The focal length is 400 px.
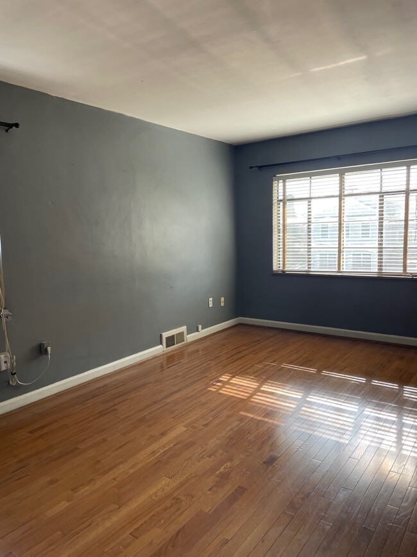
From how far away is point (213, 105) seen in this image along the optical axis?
397 centimetres

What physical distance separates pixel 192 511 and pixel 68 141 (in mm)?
3132

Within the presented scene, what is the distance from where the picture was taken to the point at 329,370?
402cm

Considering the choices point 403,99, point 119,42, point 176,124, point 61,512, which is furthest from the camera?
point 176,124

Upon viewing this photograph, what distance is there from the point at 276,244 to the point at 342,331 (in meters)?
1.50

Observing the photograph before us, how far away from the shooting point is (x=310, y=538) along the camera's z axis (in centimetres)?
182

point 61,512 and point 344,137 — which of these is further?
point 344,137

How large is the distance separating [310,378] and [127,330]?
1940mm

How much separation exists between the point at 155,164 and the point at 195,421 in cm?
289

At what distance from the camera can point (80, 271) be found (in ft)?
12.4

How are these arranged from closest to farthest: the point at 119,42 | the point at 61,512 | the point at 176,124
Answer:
the point at 61,512
the point at 119,42
the point at 176,124

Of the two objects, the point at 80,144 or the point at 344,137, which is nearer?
the point at 80,144

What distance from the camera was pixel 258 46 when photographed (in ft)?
8.78

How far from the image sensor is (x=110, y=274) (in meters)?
4.07

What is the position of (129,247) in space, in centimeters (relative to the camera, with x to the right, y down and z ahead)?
(-84, -34, 428)

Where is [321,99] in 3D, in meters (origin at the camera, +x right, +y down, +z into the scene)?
(1.09, -1.73, 3.87)

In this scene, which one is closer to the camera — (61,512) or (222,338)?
(61,512)

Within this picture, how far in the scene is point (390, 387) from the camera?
3559 millimetres

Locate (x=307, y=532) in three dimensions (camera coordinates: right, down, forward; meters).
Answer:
(0.46, 1.18, 1.85)

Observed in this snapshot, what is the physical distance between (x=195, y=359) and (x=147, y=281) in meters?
1.03

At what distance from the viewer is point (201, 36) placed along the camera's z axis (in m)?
2.51

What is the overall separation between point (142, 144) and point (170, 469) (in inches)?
131

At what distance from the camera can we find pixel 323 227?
527cm
